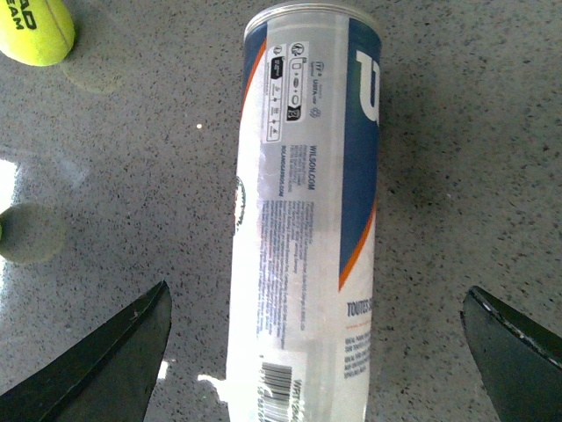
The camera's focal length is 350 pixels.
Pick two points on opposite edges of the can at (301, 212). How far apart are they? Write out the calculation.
Real size: about 6.7 cm
Edge pixels: (235, 209), (374, 217)
Apparent size = sqrt((374 - 235)^2 + (217 - 209)^2) = 139 px
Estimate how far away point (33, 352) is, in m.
0.323
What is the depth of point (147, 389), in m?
0.087
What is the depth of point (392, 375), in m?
0.202
